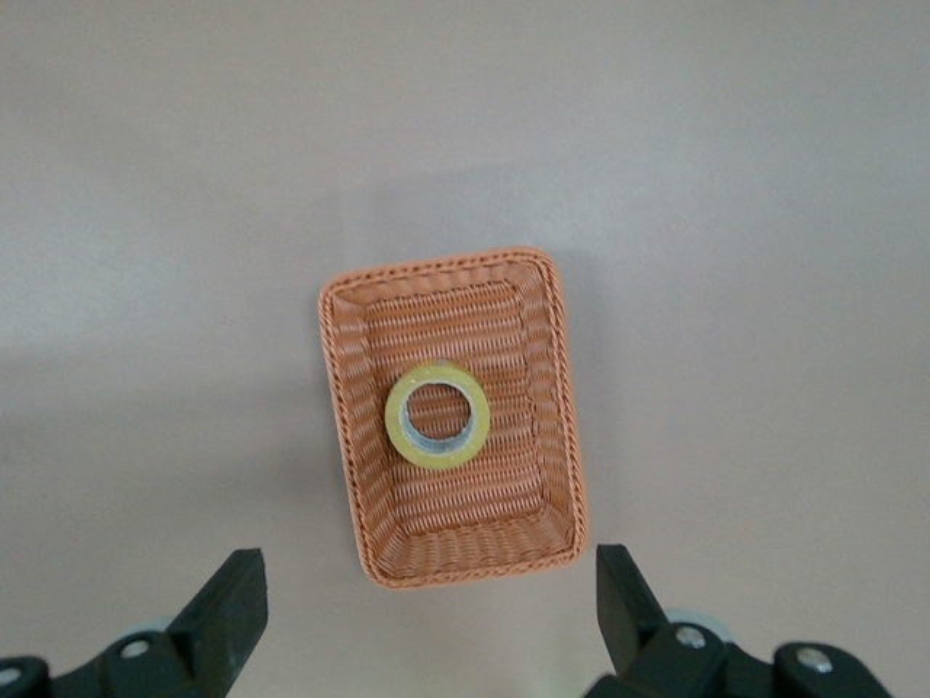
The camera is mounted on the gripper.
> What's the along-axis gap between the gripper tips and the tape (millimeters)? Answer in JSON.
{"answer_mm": 427}
